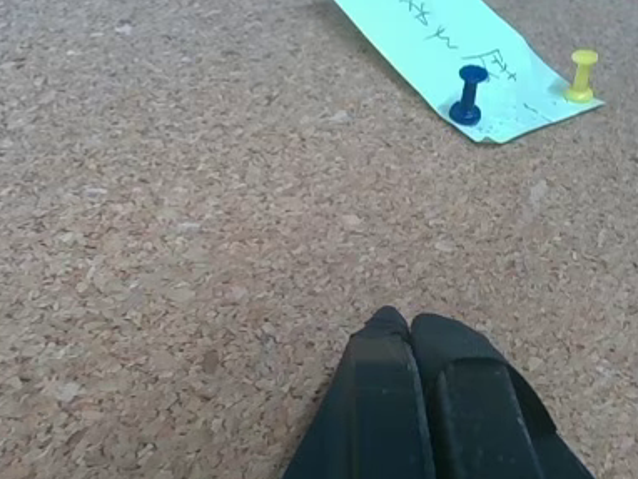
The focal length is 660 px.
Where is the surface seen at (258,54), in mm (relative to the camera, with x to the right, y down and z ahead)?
(-15, -47, 172)

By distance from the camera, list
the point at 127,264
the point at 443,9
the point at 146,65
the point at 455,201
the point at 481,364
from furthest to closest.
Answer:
the point at 443,9 → the point at 146,65 → the point at 455,201 → the point at 127,264 → the point at 481,364

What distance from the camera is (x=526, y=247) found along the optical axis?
0.433 ft

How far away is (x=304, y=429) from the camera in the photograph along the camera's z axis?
0.318 feet

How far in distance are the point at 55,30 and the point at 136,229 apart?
0.242 feet

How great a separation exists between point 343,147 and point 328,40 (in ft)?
0.157

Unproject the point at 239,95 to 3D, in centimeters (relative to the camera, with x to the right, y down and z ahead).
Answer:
(-1.8, -3.3, 15.7)

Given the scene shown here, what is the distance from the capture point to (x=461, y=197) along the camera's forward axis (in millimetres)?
141

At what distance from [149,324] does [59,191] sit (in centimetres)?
3.7

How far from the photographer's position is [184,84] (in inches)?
6.19

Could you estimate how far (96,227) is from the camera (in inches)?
4.76

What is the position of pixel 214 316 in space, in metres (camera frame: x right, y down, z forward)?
(-0.017, 0.013, 0.110)

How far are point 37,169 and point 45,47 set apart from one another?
4.6 cm

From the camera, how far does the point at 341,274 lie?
0.395 ft

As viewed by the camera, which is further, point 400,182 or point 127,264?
point 400,182

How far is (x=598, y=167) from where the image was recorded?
15.7 centimetres

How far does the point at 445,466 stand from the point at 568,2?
209mm

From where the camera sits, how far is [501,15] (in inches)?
8.34

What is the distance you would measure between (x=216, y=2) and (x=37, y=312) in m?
0.114

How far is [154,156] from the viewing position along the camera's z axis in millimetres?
137

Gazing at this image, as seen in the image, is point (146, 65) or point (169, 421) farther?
point (146, 65)

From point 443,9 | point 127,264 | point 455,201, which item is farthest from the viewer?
point 443,9

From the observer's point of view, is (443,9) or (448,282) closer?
(448,282)
